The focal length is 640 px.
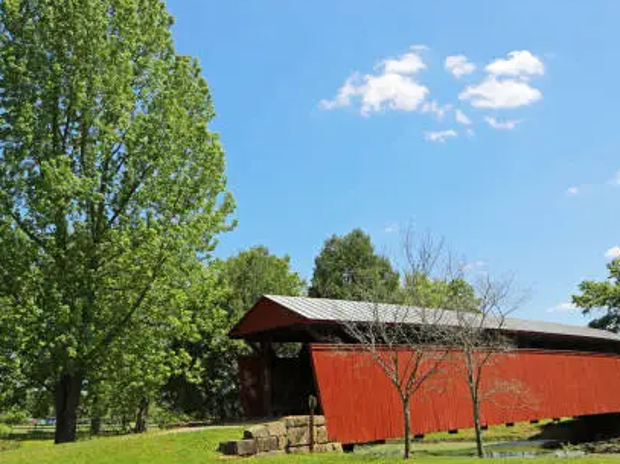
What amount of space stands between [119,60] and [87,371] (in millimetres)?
10248

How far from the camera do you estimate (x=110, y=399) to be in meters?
27.9

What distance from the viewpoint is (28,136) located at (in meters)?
19.3

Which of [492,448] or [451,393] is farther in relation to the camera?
[492,448]

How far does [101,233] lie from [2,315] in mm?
3953

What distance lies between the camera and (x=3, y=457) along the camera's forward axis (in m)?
14.8

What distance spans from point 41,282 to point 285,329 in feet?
25.6

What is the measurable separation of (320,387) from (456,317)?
7777 mm

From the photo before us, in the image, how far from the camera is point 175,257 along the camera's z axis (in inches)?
820

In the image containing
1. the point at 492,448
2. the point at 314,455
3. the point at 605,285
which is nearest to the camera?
the point at 314,455

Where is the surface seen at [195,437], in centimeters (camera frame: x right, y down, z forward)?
(-295, 532, 1639)

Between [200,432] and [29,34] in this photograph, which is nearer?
[200,432]

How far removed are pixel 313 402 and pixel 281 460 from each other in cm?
196

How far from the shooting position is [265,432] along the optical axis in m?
16.2

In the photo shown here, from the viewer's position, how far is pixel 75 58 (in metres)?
20.4

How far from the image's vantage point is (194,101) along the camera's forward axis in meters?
22.7

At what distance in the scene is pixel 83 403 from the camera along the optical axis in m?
22.5

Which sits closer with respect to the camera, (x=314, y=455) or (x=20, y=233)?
(x=314, y=455)

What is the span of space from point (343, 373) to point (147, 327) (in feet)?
23.3

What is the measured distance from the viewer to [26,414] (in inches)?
807

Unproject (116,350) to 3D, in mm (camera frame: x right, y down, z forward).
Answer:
(-6210, 3815, 20313)

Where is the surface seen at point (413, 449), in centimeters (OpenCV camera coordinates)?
(470, 992, 2916)

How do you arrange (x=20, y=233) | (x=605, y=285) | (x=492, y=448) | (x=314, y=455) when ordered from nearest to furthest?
(x=314, y=455), (x=20, y=233), (x=492, y=448), (x=605, y=285)
